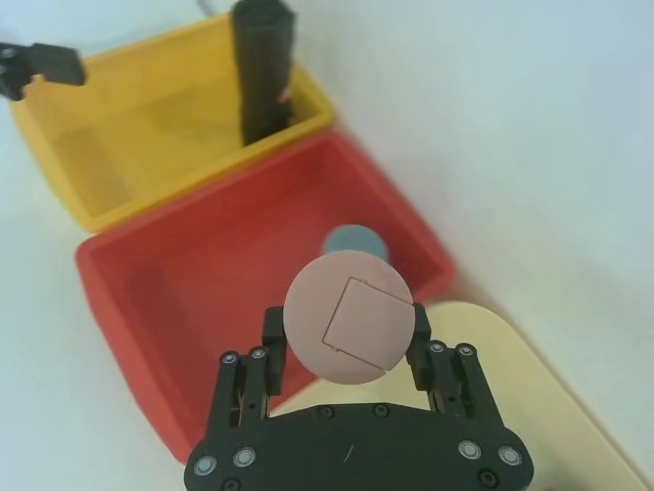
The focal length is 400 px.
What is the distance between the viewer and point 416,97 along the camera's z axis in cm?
30.3

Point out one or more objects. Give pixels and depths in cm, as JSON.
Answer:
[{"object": "pink-lidded jar", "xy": [348, 316], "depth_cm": 15.0}]

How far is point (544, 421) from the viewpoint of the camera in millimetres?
309

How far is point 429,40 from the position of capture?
0.877 ft

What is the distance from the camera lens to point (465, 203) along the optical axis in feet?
1.00

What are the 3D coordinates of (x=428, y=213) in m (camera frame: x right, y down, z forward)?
(0.084, -0.027, 0.339)

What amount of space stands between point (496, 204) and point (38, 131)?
36.2 centimetres

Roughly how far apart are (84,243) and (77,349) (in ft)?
0.31

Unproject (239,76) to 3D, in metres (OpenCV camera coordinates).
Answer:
(-0.073, -0.137, 0.325)

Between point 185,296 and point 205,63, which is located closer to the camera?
point 185,296

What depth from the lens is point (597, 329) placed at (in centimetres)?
24.7

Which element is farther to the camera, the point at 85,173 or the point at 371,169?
the point at 85,173

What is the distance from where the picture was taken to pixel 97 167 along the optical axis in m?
0.39

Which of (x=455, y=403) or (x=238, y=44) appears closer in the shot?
(x=455, y=403)

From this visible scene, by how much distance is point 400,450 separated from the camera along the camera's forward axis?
10.2 centimetres

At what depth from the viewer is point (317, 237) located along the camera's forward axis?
39.0 cm

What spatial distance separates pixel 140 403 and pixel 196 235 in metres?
0.15

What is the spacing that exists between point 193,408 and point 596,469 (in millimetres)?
301
